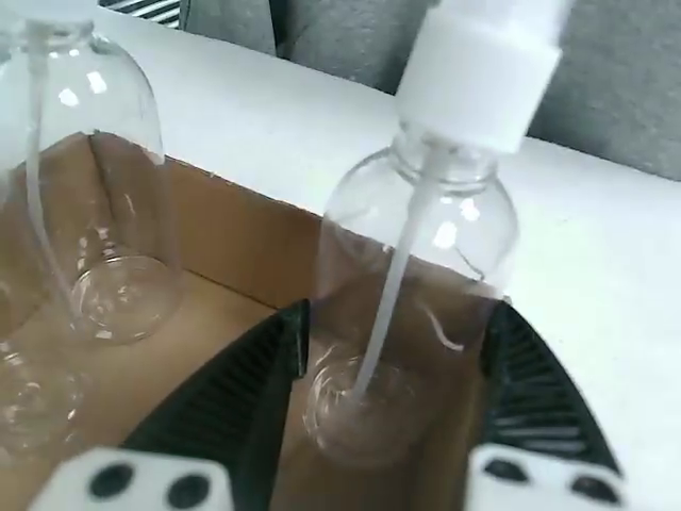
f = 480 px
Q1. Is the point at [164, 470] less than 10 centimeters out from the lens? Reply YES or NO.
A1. YES

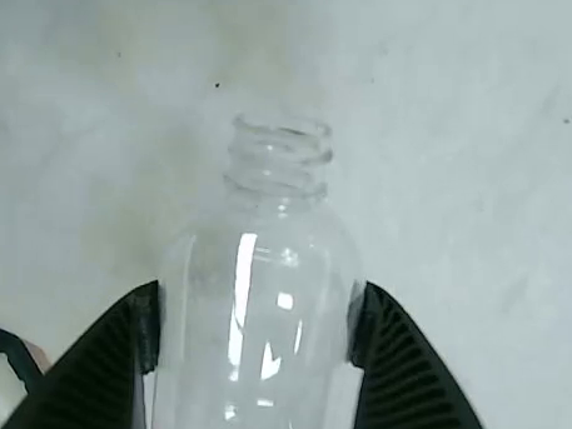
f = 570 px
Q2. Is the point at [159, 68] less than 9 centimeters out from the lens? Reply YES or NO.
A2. NO

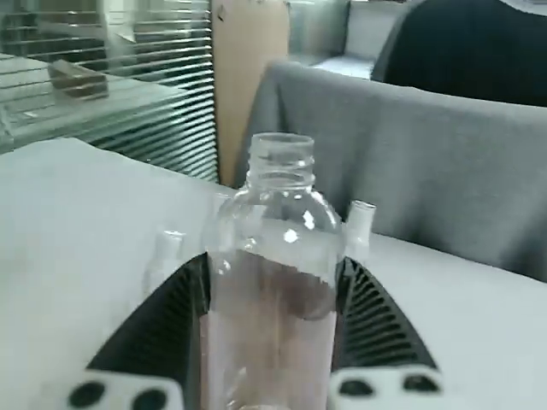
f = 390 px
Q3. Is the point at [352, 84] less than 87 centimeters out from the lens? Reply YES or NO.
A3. YES

